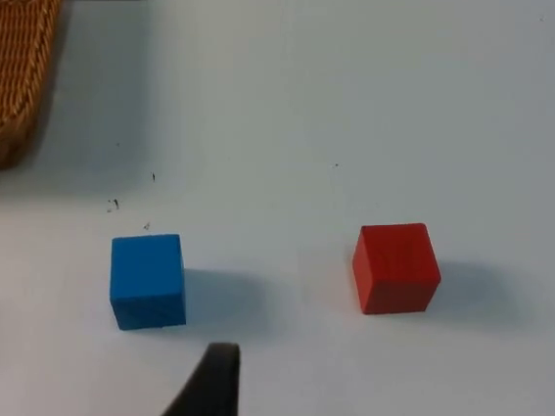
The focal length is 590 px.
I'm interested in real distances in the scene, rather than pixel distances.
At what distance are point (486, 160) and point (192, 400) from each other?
525 mm

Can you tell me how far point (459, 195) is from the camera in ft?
1.77

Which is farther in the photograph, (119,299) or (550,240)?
(550,240)

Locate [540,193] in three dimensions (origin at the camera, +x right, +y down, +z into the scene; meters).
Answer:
(0.234, -0.013, 0.543)

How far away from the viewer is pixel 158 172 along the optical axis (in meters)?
0.54

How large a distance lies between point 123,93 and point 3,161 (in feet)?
0.46

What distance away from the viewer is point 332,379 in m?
0.43

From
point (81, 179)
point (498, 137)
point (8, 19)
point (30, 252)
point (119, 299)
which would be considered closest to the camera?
point (119, 299)

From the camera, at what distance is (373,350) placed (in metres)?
0.44

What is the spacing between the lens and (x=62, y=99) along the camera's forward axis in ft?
1.95

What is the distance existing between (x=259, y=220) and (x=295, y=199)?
39 millimetres

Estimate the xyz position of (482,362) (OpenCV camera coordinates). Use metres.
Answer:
(0.150, 0.114, 0.441)

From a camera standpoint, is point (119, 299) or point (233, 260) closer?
point (119, 299)

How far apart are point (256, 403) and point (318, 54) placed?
1.282ft

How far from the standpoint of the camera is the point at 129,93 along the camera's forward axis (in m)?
0.60

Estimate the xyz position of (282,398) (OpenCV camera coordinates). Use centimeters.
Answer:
(0.3, 13.4, 41.6)

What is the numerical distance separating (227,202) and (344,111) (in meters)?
0.16

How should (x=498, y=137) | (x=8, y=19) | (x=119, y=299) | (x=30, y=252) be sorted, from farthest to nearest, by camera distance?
(x=8, y=19) > (x=498, y=137) > (x=30, y=252) > (x=119, y=299)

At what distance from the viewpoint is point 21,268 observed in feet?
1.55

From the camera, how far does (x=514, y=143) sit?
581 millimetres

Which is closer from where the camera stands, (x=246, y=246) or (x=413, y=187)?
(x=246, y=246)

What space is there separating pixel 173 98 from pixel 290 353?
0.969 feet

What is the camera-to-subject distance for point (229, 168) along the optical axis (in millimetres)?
547
